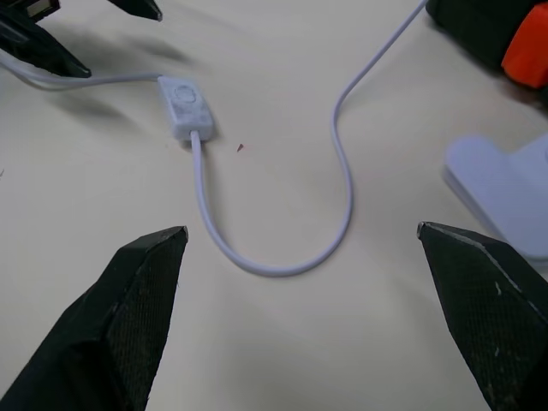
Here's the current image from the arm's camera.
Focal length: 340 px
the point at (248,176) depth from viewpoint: 20 centimetres
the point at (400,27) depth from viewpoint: 29 centimetres
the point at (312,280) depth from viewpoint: 16 centimetres
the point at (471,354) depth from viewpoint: 7 centimetres
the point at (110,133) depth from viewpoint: 22 centimetres
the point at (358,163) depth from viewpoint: 21 centimetres
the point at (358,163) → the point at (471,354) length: 15 centimetres
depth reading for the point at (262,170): 21 centimetres
